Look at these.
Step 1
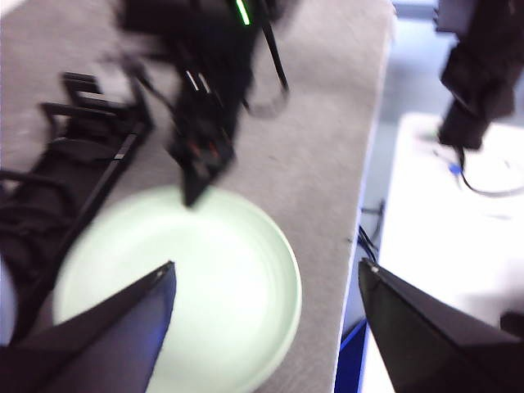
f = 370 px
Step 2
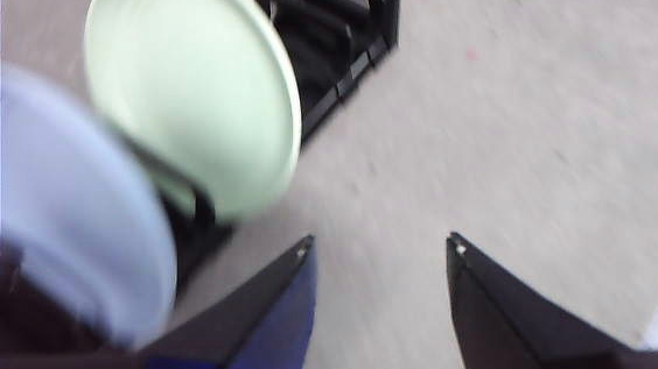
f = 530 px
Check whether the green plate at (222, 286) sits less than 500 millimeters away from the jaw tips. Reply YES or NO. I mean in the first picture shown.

YES

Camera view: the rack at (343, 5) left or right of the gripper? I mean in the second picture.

left

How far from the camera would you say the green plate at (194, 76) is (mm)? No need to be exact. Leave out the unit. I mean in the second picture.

399

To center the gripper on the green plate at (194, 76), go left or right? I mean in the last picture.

left

